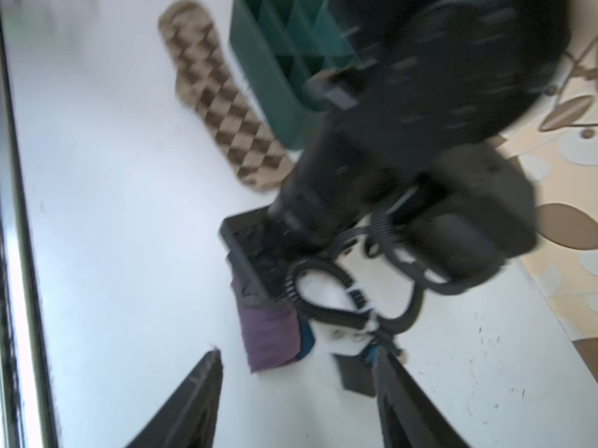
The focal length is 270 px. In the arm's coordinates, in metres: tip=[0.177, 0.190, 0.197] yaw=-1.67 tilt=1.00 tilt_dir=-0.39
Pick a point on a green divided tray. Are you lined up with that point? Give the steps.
Green divided tray: at (257, 53)
Spot straight below the gripper: (208, 363)
Gap right in the picture ≈ 0.004 m
Gap up in the picture ≈ 0.346 m
Picture right, in the arm's axes = (cos(yaw), sin(yaw)) = (cos(-1.67), sin(-1.67)) = (-0.099, -0.995)
Picture up, in the arm's axes = (-sin(yaw), cos(yaw)) = (0.995, -0.099)
Move = gap right × picture right + gap up × picture up = 0.004 × (-0.099, -0.995) + 0.346 × (0.995, -0.099) = (0.344, -0.038) m
Goal = tip + move = (0.177, 0.190) + (0.344, -0.038) = (0.521, 0.152) m
Distance to move = √(0.344² + (-0.038)²) = 0.346 m
Lined up (within 0.02 m)? 0.346 ≥ 0.02, so no
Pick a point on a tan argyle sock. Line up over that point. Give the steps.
Tan argyle sock: at (226, 106)
Spot straight below the gripper: (208, 363)
Gap right in the picture ≈ -0.021 m (measured parallel to the ground, though from here the point appears right of the landing spot)
Gap up in the picture ≈ 0.307 m
Picture right, in the arm's axes = (cos(yaw), sin(yaw)) = (cos(-1.67), sin(-1.67)) = (-0.099, -0.995)
Picture up, in the arm's axes = (-sin(yaw), cos(yaw)) = (0.995, -0.099)
Move = gap right × picture right + gap up × picture up = -0.021 × (-0.099, -0.995) + 0.307 × (0.995, -0.099) = (0.308, -0.009) m
Goal = tip + move = (0.177, 0.190) + (0.308, -0.009) = (0.485, 0.181) m
Distance to move = √(0.308² + (-0.009)²) = 0.308 m
Lined up before the move (within 0.02 m)? 0.308 ≥ 0.02, so no
